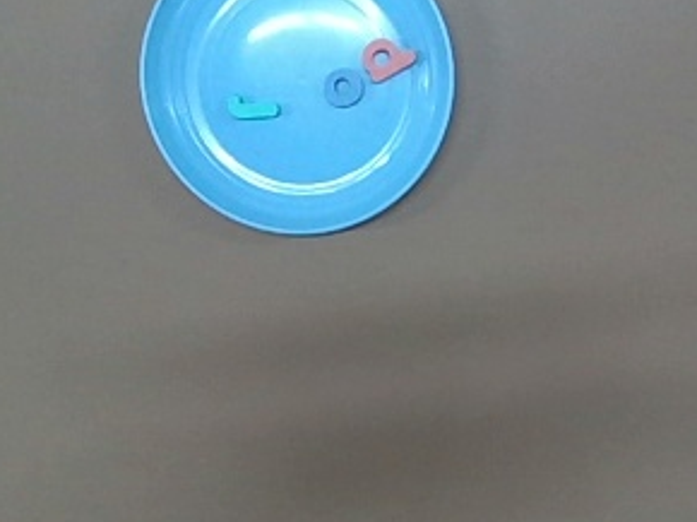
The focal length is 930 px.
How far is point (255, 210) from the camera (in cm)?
60.6
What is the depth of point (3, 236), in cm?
62.5
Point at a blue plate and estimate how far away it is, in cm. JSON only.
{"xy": [299, 176], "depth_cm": 61.1}
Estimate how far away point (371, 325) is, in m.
0.634
